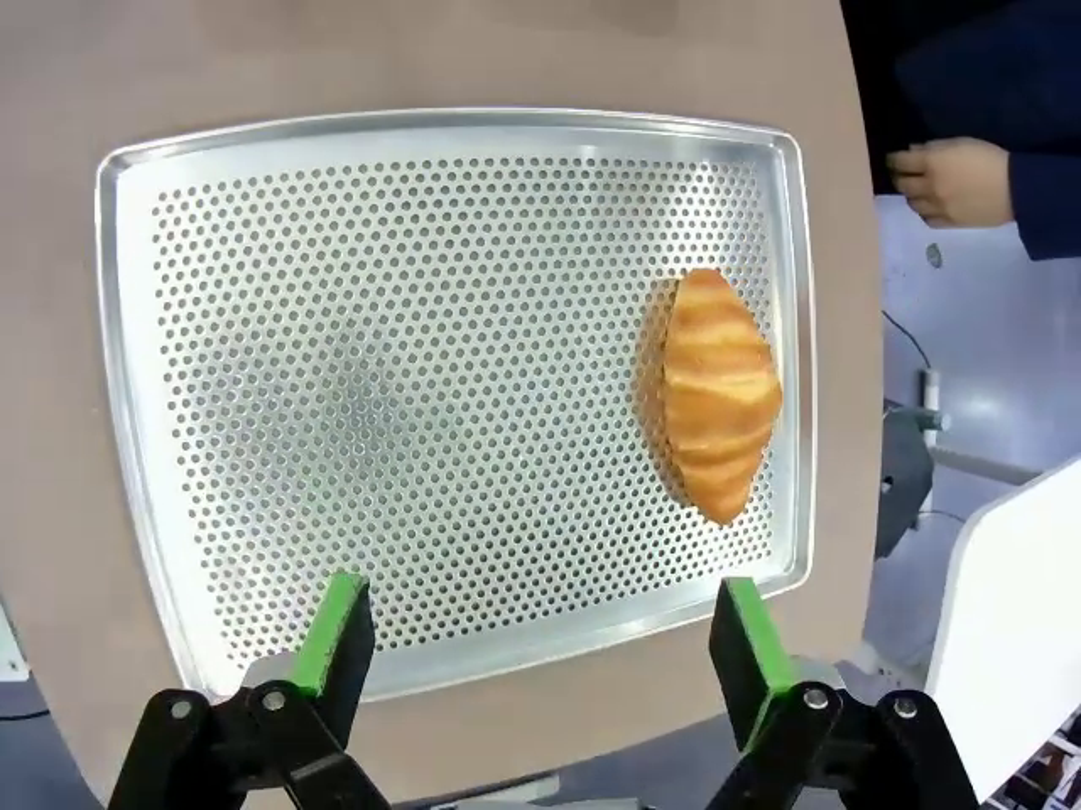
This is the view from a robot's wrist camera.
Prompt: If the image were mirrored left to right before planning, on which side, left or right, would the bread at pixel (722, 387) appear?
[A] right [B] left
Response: B

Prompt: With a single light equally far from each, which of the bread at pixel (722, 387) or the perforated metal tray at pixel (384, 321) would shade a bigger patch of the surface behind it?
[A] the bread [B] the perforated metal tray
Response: B

